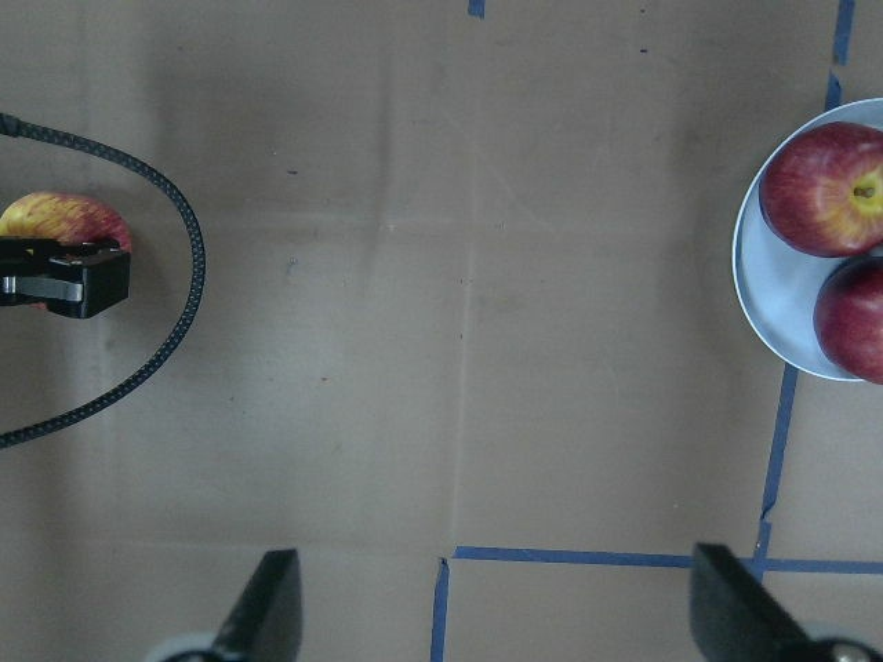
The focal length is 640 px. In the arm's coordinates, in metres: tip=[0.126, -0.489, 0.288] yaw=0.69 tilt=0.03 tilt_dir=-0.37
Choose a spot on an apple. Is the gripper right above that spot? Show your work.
Apple: pixel (822, 179)
Spot straight below the gripper: (458, 362)
Offset right in the picture: about 0.204 m
Offset up in the picture: about 0.112 m
Picture right, in the arm's axes = (cos(yaw), sin(yaw)) = (cos(0.69), sin(0.69)) = (0.771, 0.637)
Picture up, in the arm's axes = (-sin(yaw), cos(yaw)) = (-0.637, 0.771)
Move = offset right * picture right + offset up * picture up = 0.204 * (0.771, 0.637) + 0.112 * (-0.637, 0.771) = (0.086, 0.216) m
Target = tip + move = (0.126, -0.489) + (0.086, 0.216) = (0.212, -0.273) m
Distance to move = sqrt(0.086^2 + 0.216^2) = 0.232 m
Lined up (within 0.02 m)? 0.232 >= 0.02, so no
